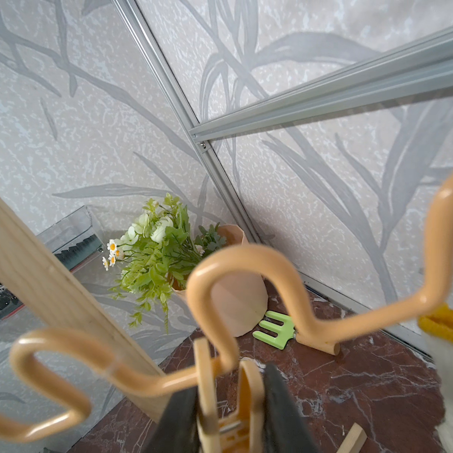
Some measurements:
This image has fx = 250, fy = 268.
Operator: What is the separation between the fingertips and the spot near (251, 392)?
Robot: The straight-line distance between the gripper tips and the spot near (251, 392) is 19 millimeters.
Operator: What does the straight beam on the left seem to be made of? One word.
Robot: Wood
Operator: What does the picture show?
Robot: A wavy peach-coloured rail is close to the camera, with a potted plant and a green fork-shaped tool on a dark reddish marbled surface behind it, against patterned grey walls.
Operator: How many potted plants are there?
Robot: There is one potted plant.
